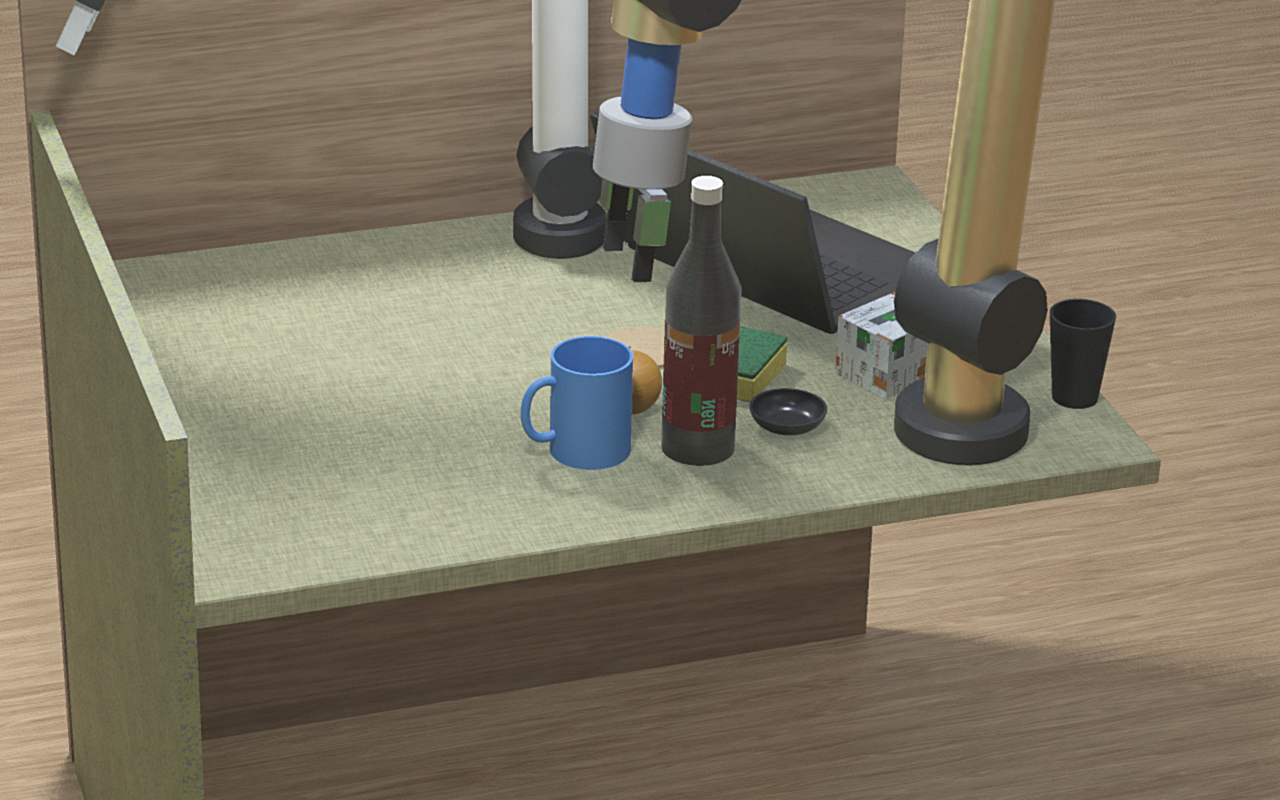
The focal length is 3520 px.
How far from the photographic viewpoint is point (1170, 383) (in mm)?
5206

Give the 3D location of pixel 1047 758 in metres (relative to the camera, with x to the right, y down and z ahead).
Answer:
(0.504, 0.443, 4.354)

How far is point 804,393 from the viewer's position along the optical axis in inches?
144.98

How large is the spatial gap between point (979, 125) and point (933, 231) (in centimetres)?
61.3

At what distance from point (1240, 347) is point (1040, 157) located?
0.70 meters

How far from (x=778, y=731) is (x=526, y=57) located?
931 millimetres

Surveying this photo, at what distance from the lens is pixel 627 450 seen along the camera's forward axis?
3594 mm

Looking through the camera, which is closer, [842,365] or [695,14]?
[695,14]

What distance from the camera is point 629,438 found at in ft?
11.79

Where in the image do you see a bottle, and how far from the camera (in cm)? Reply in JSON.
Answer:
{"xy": [701, 340], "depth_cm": 351.8}

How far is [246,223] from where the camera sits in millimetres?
4028

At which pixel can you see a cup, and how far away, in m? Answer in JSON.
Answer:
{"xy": [1079, 350], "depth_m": 3.667}

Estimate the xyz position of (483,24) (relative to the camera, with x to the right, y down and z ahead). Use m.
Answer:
(-0.178, -0.427, 4.002)

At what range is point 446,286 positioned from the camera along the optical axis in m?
3.92

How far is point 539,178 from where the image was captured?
12.917 feet

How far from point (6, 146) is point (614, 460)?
8.268 ft

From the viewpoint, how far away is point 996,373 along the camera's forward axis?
3.56m

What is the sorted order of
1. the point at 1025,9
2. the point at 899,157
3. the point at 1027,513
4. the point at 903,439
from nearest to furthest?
1. the point at 1025,9
2. the point at 903,439
3. the point at 1027,513
4. the point at 899,157
